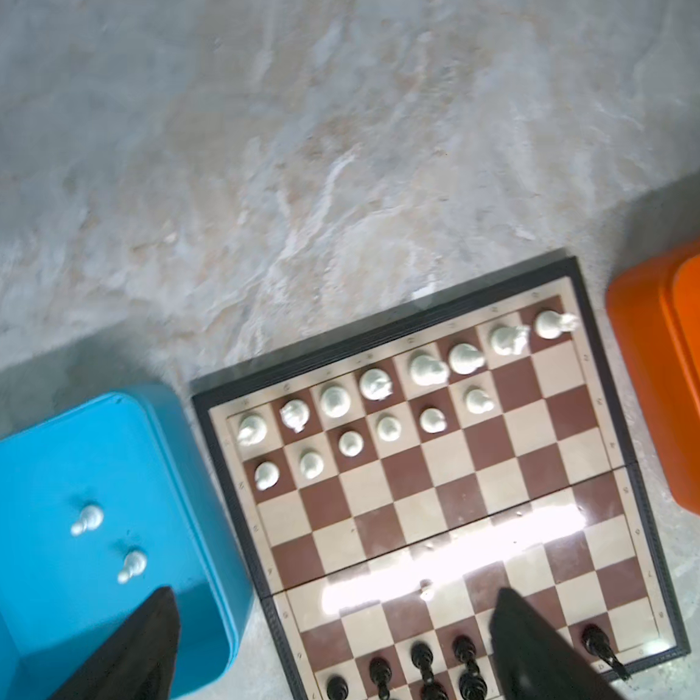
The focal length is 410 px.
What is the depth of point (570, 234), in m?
0.30
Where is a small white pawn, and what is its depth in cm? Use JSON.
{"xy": [554, 323], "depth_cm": 27.9}
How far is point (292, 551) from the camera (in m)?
0.29
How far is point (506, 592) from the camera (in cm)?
9.2
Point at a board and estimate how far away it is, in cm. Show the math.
Pixel: (388, 546)
Edges: (252, 576), (632, 455)
Apparent size = √((632 − 252)² + (576 − 455)²) = 399 px
Physical size ≈ 28.4 cm
Depth = focal length × physical size ÷ apparent size = 410 × 28.4 ÷ 399 = 29.2 cm
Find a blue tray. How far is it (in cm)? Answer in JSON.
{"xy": [10, 595], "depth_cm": 30.8}
